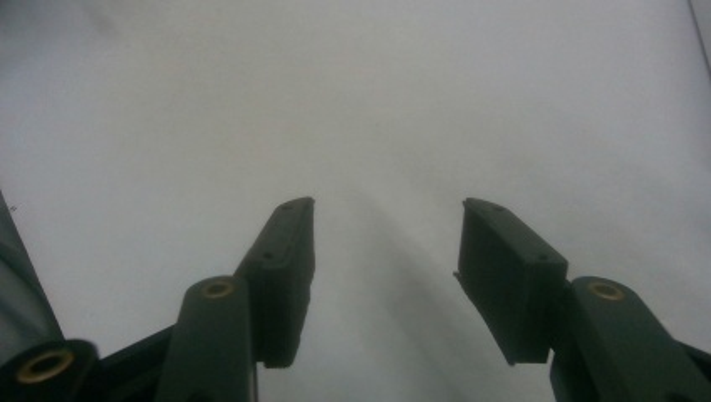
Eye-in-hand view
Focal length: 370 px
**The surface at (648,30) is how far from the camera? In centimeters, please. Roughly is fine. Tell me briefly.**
The range from the camera to the surface at (648,30) is 18 cm.

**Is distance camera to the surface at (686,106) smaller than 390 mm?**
Yes.

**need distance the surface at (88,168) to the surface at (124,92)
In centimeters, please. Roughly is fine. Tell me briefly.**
Measured in 3D, the distance from the surface at (88,168) to the surface at (124,92) is 5 cm.

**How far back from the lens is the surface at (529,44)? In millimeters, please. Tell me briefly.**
Along the camera's viewing axis, the surface at (529,44) is 183 mm out.

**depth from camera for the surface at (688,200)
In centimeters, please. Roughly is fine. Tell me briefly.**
From the lens, the surface at (688,200) is about 14 cm away.

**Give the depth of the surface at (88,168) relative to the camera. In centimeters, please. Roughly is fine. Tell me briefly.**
From the viewpoint of this photo, the surface at (88,168) is 17 cm away.

